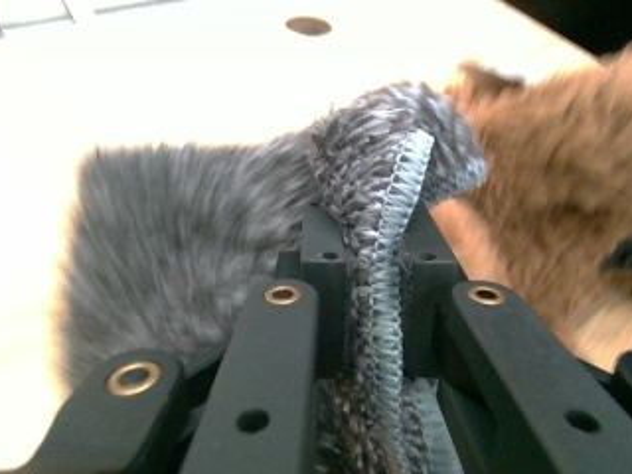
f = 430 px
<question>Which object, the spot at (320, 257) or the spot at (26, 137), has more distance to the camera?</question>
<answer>the spot at (26, 137)</answer>
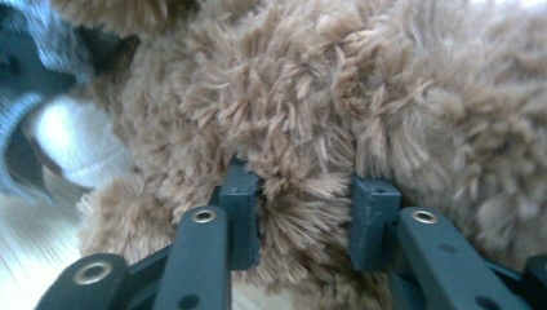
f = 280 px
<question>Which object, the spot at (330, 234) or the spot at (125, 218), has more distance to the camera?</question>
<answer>the spot at (125, 218)</answer>
